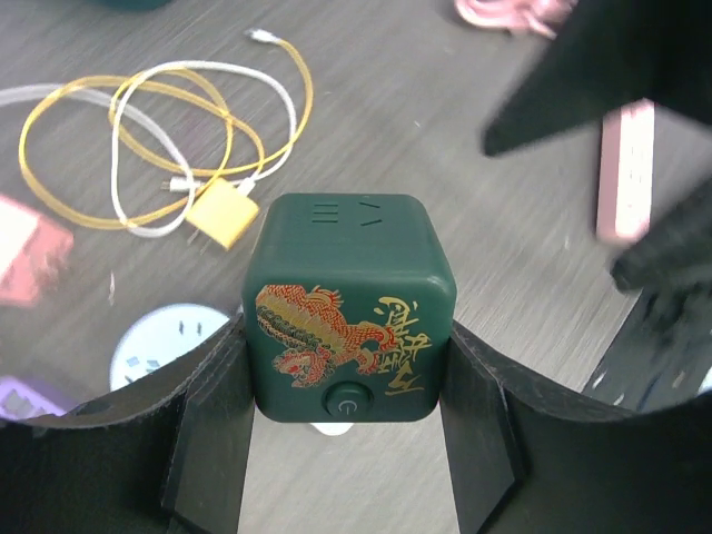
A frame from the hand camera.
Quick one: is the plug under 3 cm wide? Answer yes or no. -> no
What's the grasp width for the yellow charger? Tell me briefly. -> About 4.3 cm.
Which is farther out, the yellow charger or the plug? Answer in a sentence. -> The yellow charger is further.
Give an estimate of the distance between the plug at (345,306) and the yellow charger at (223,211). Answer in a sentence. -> My estimate is 25.7 cm.
